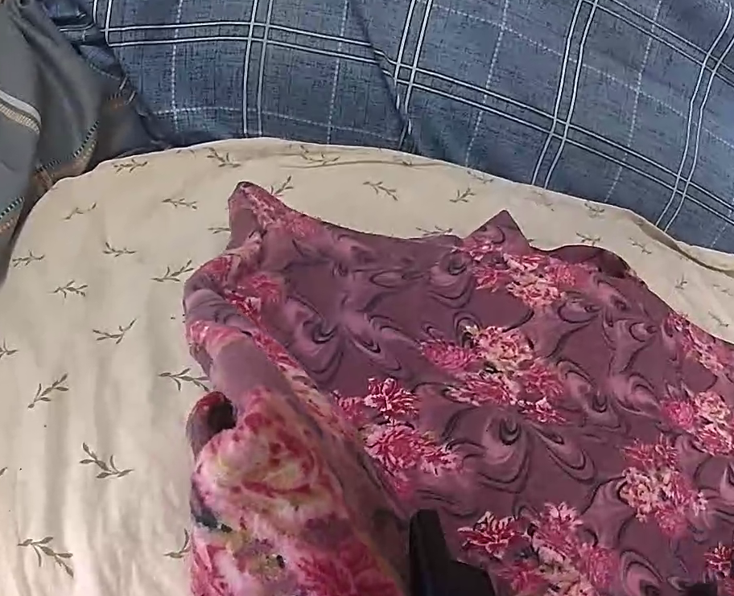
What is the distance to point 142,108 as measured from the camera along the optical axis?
428 millimetres

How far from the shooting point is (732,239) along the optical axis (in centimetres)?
45.8

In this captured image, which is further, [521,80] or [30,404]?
[521,80]

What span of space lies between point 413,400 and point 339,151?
0.235 meters

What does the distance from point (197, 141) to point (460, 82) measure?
25.4 centimetres

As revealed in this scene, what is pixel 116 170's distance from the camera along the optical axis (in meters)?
0.335

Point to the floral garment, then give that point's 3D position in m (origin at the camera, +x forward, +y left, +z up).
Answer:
[531, 397], at (0.228, -0.080, -0.046)

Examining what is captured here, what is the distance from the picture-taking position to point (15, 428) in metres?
0.186

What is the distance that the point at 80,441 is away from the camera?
18.7 cm

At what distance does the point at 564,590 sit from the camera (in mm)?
157

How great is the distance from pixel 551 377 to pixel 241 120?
36.7 cm

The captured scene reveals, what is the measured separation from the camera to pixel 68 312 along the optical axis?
242mm

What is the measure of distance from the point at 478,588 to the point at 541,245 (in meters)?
0.306

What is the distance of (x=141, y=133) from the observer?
0.435 metres

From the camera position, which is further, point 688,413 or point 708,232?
point 708,232

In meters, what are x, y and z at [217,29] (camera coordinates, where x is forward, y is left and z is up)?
(0.399, 0.134, 0.255)

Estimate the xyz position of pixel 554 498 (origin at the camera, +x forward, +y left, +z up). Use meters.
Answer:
(0.187, -0.080, -0.082)

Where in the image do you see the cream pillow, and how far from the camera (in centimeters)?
(64, 365), 21.6 centimeters

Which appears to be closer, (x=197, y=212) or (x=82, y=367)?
(x=82, y=367)
